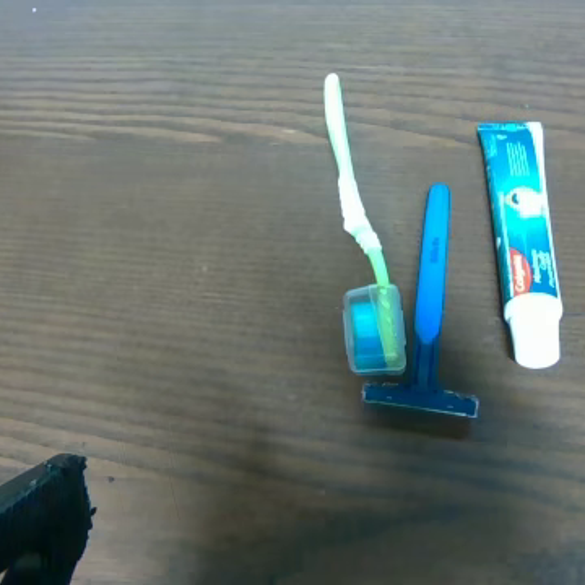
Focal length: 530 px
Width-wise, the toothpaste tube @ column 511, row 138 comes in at 2.1 cm.
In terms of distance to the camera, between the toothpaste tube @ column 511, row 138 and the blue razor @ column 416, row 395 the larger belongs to the toothpaste tube.
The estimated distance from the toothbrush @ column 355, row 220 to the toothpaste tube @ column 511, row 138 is 8.7 cm.
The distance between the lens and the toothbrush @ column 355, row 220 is 25.1 cm.
